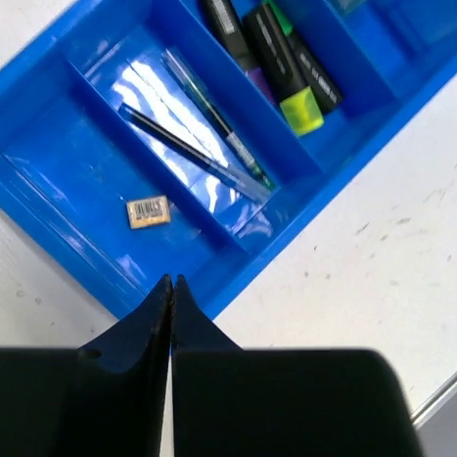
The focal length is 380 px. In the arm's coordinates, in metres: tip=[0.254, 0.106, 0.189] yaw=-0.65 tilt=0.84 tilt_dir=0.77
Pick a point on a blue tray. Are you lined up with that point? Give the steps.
Blue tray: at (39, 137)
Going straight down, the gripper lands at: (146, 247)
Offset right in the image: about -0.085 m
Offset up in the image: about 0.089 m
Image right, in the arm's axes = (cos(yaw), sin(yaw)) = (cos(-0.65), sin(-0.65)) = (0.796, -0.605)
Image up, in the arm's axes = (-sin(yaw), cos(yaw)) = (0.605, 0.796)
Move = offset right * image right + offset up * image up = -0.085 * (0.796, -0.605) + 0.089 * (0.605, 0.796) = (-0.014, 0.122) m
Target = tip + move = (0.254, 0.106) + (-0.014, 0.122) = (0.240, 0.228) m
Length of the move = sqrt((-0.014)^2 + 0.122^2) = 0.123 m
Lined up (within 0.02 m)? 0.123 >= 0.02, so no
